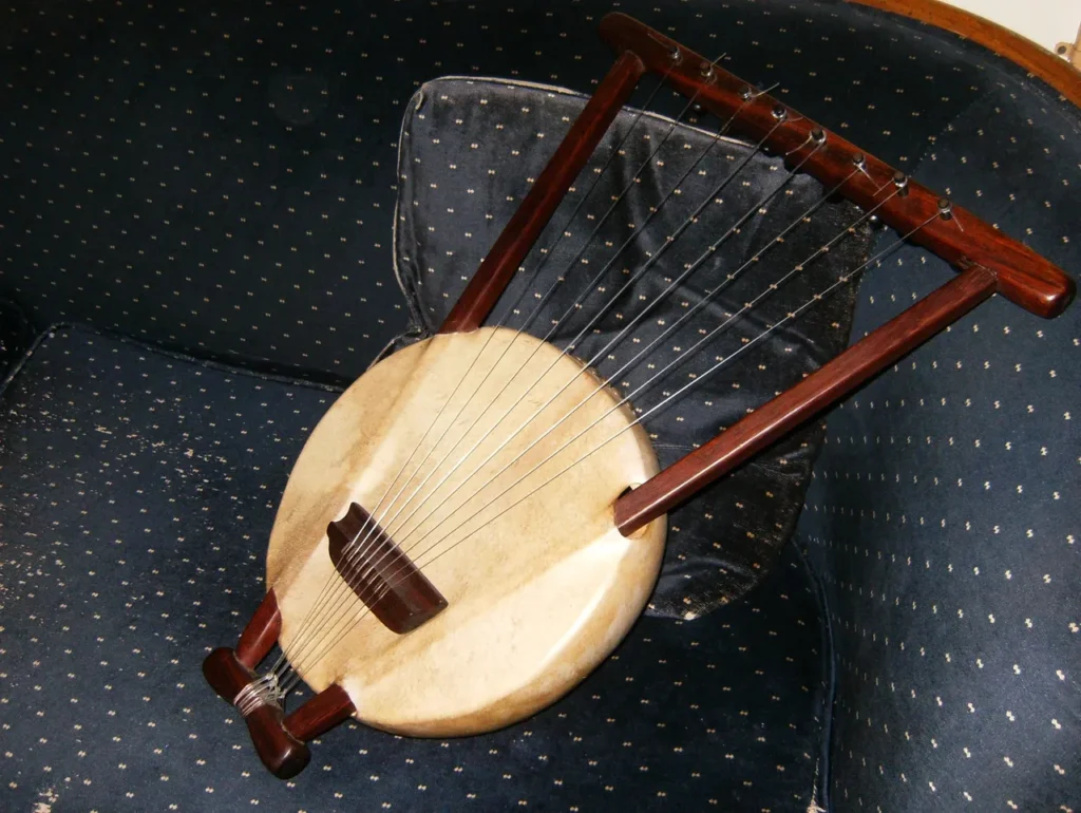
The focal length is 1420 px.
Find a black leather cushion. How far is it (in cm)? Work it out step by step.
Pixel: (649, 305)
Edges: (447, 80), (810, 469)
Size in the image = sqrt((810 - 447)**2 + (469 - 80)**2) = 532 px
True size ~ 47.7 cm
Depth = focal length * true size / size in the image = 1420 * 47.7 / 532 = 127.3 cm
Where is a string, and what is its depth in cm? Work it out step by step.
Pixel: (667, 400)
Edges: (317, 660), (935, 214)
Size in the image = sqrt((935 - 317)**2 + (660 - 214)**2) = 762 px
True size ~ 60.0 cm
Depth = focal length * true size / size in the image = 1420 * 60.0 / 762 = 111.8 cm
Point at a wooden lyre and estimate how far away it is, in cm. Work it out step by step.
Pixel: (716, 455)
Edges: (235, 702), (885, 164)
Size in the image = sqrt((885 - 235)**2 + (702 - 164)**2) = 844 px
True size ~ 65.7 cm
Depth = focal length * true size / size in the image = 1420 * 65.7 / 844 = 110.5 cm
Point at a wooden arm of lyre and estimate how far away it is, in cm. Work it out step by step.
Pixel: (803, 400)
Edges: (619, 524), (991, 273)
Size in the image = sqrt((991 - 619)**2 + (524 - 273)**2) = 449 px
True size ~ 32.6 cm
Depth = focal length * true size / size in the image = 1420 * 32.6 / 449 = 103.1 cm
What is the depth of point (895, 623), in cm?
116.8
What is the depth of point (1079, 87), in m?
1.12
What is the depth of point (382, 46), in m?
1.33
